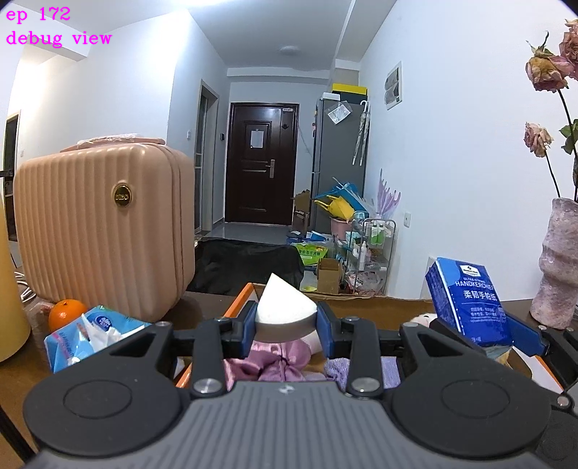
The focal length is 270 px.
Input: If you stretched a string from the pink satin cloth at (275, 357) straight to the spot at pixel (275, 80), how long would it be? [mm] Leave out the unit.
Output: 4742
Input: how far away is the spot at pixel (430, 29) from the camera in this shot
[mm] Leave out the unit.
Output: 1075
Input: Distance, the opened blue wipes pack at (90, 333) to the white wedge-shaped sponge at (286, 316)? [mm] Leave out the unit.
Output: 199
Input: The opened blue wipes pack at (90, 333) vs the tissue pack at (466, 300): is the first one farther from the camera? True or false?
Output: True.
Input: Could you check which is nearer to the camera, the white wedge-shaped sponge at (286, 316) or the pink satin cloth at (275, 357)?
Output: white wedge-shaped sponge
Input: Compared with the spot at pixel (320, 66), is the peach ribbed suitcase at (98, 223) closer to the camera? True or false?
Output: True.
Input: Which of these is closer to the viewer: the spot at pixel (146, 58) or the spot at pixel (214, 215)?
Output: spot at pixel (146, 58)
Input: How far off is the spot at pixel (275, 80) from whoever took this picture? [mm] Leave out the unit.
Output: 4007
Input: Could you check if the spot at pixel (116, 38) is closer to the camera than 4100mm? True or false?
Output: True.
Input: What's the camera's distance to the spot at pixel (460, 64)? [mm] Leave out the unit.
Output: 887
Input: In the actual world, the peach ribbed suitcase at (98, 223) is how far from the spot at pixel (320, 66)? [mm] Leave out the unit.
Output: 4372
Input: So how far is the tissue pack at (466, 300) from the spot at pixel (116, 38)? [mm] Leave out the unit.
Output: 3606
